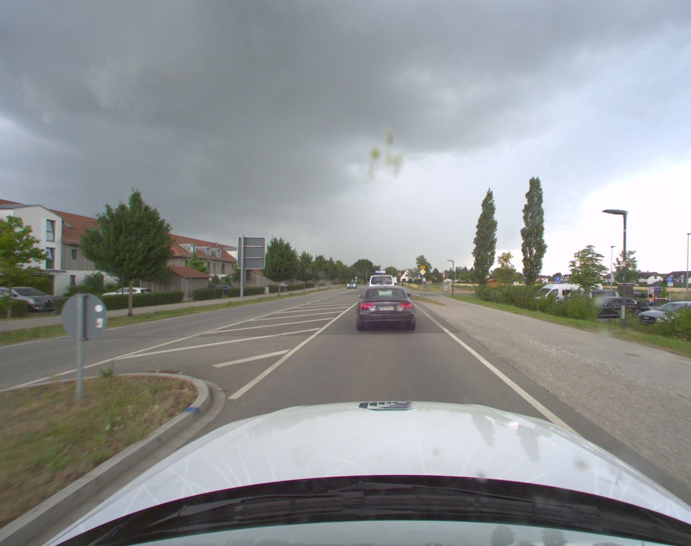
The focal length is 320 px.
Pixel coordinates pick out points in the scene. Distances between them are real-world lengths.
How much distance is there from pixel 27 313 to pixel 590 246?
34853mm

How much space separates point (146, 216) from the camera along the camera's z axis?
1935 cm

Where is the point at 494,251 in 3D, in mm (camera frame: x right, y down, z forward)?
(21845, -3090, 45017)

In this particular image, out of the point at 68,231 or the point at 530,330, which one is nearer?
the point at 530,330

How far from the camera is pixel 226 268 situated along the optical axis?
73.9 metres

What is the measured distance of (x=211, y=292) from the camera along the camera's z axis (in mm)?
37718

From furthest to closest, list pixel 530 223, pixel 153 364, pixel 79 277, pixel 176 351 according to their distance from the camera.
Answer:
pixel 530 223
pixel 79 277
pixel 176 351
pixel 153 364

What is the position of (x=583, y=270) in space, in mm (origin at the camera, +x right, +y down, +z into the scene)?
(14272, -124, 17842)

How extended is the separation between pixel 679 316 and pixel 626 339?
12.2ft

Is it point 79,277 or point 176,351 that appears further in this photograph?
point 79,277

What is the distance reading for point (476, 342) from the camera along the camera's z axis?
24.3 ft

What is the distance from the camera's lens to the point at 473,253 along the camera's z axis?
47.3 metres

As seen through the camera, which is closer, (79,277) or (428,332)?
(428,332)

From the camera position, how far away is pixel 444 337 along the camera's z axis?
8278 mm

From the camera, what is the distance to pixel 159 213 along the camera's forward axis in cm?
2017

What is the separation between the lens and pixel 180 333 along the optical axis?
1048 cm

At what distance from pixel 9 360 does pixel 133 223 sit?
42.2 ft

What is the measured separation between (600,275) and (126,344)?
2282 cm

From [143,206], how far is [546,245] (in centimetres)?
4701

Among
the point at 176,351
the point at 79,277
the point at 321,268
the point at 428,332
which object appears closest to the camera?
the point at 176,351

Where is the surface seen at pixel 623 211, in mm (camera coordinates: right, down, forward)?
(9081, -1977, 9601)

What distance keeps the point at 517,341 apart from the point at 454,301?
759 inches

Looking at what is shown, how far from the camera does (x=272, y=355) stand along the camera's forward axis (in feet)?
22.5
